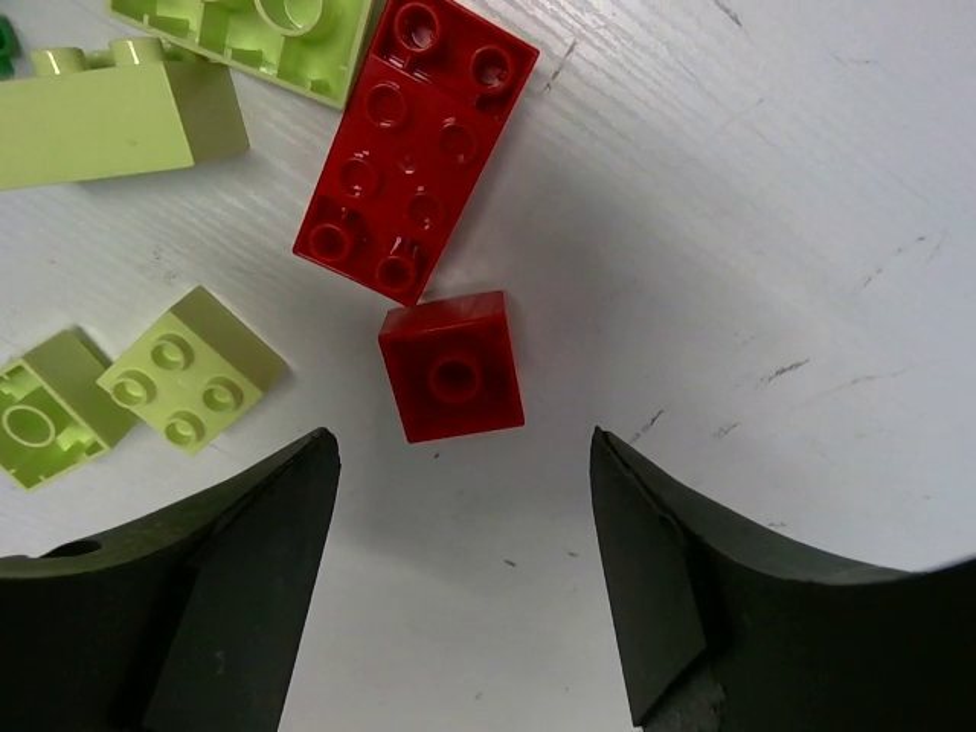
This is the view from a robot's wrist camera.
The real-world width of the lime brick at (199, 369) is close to 3.7 cm.
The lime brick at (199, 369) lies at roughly 15.3 cm from the camera.
